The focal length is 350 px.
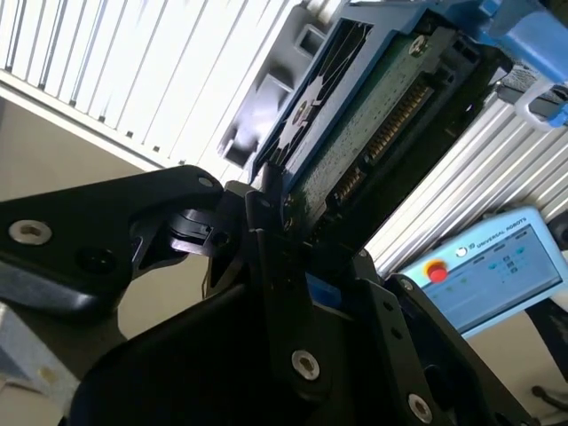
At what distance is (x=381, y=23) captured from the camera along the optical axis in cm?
12.2

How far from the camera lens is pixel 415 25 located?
10.4 cm

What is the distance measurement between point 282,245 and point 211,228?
0.083 feet

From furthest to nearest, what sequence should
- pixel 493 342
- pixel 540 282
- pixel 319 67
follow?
1. pixel 493 342
2. pixel 540 282
3. pixel 319 67

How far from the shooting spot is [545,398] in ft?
7.014

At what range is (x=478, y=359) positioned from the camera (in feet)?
0.322

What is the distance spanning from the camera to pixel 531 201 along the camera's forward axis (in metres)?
0.540

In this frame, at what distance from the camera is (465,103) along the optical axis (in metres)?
0.094

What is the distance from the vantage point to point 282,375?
2.48 inches

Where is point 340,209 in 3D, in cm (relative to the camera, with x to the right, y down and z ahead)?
(1.8, 0.0, 10.9)

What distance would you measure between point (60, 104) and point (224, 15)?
258 millimetres

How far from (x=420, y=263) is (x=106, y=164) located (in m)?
1.282

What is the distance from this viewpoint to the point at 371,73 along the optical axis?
118mm

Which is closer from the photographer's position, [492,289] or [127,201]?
[127,201]

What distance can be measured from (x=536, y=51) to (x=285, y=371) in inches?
3.45

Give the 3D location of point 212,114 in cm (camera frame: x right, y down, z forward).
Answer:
(-9.5, -13.3, 48.0)

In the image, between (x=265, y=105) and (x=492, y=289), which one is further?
(x=492, y=289)

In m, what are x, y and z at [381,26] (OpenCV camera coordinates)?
(0.034, -0.064, 0.121)

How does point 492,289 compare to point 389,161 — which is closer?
point 389,161

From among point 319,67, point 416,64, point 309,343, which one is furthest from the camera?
point 319,67

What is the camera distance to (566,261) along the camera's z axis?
1.902 ft

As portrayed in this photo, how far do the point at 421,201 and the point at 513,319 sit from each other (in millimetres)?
1712

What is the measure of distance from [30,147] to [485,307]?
1.616m
